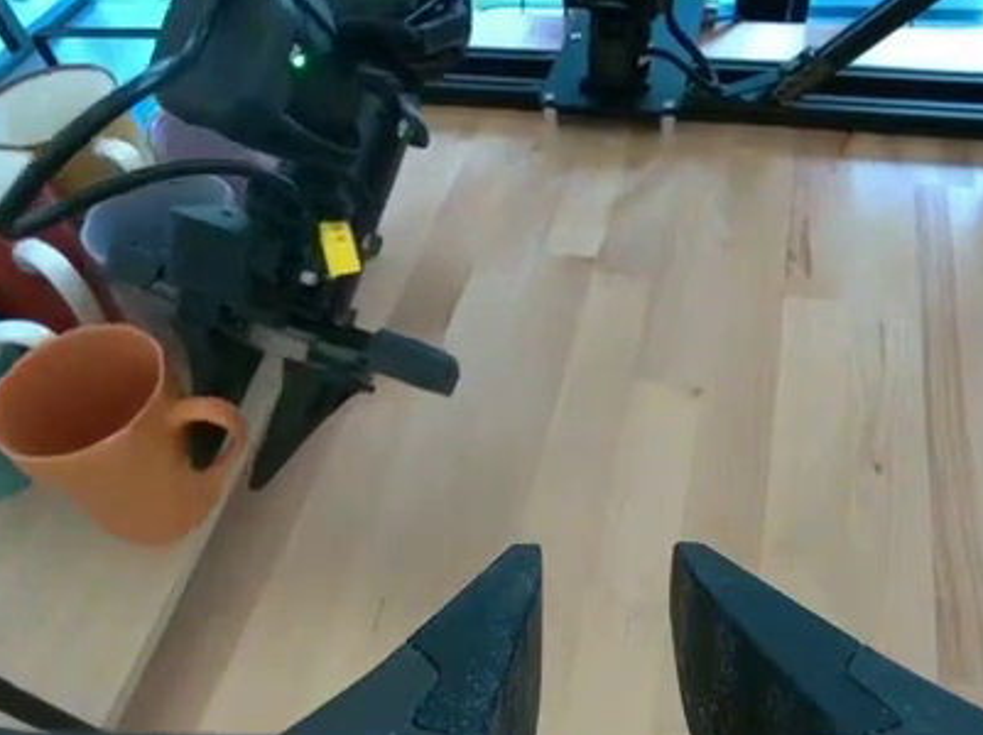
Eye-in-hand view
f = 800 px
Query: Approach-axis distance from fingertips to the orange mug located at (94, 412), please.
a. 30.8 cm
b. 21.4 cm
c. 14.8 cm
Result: a
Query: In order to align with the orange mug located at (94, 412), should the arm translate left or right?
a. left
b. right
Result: a
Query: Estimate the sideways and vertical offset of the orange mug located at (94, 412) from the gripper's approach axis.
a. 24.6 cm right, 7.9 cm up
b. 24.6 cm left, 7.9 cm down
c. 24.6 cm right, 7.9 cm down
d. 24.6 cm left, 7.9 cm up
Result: b
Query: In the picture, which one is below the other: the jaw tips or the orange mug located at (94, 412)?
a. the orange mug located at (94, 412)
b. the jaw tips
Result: b
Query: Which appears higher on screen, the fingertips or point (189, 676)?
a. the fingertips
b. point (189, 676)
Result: a
